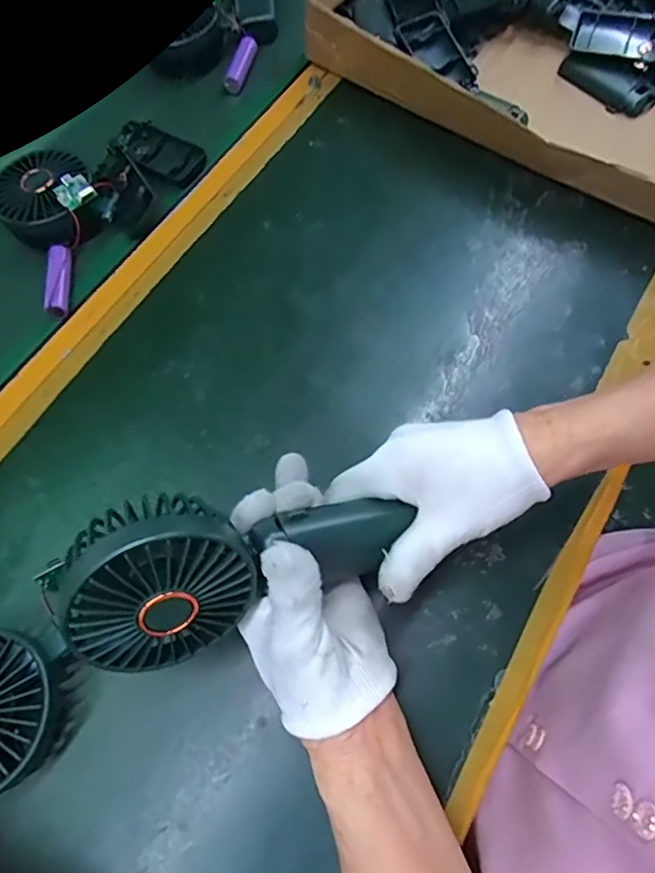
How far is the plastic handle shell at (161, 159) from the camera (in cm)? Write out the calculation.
Edge pixels: (118, 133), (200, 174)
Actual span ≈ 8.8 cm
Apparent span = √((200 - 118)² + (174 - 133)²) = 92 px
Focal length ≈ 540 px
Depth = focal length · actual span / apparent span = 540 · 8.8 / 92 = 51.7 cm
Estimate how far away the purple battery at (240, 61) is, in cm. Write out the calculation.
Edge pixels: (252, 37), (228, 93)
Actual span ≈ 6.4 cm
Apparent span = √((252 - 228)² + (93 - 37)²) = 61 px
Depth = focal length · actual span / apparent span = 540 · 6.4 / 61 = 56.7 cm
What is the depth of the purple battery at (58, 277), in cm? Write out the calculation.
Edge pixels: (62, 244), (56, 317)
Actual span ≈ 6.2 cm
Apparent span = √((62 - 56)² + (317 - 244)²) = 73 px
Depth = focal length · actual span / apparent span = 540 · 6.2 / 73 = 45.9 cm
